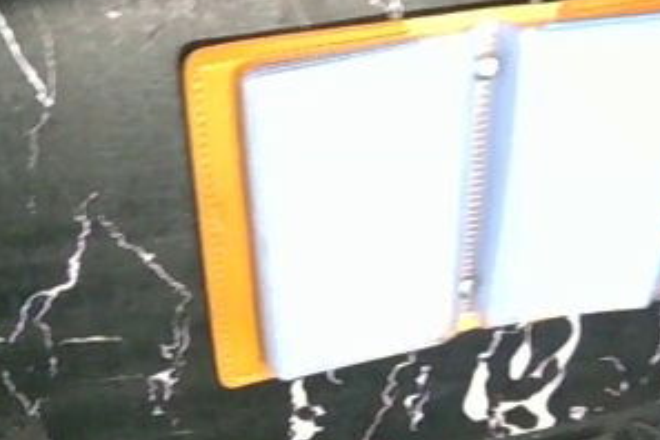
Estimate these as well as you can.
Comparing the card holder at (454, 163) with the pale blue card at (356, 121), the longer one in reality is the card holder.
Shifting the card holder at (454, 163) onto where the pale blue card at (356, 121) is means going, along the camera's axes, 2.7 cm left, 0.8 cm up and 1.6 cm back.
